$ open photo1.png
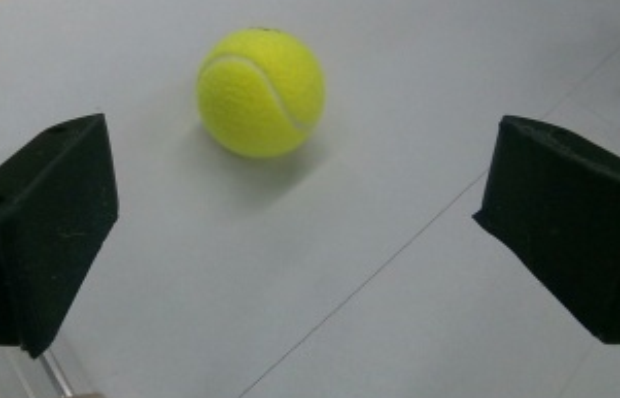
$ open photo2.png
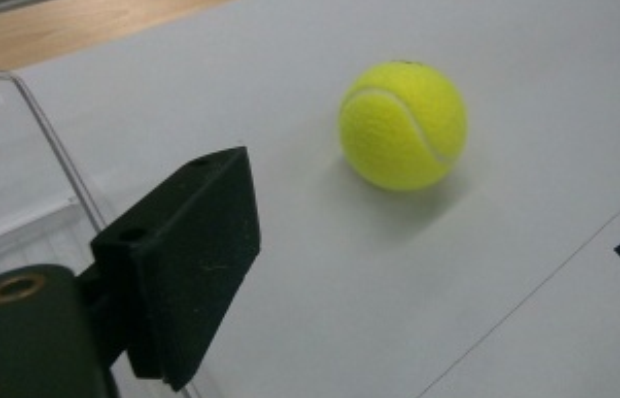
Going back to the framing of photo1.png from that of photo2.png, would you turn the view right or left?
right
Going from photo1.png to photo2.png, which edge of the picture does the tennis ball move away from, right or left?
left
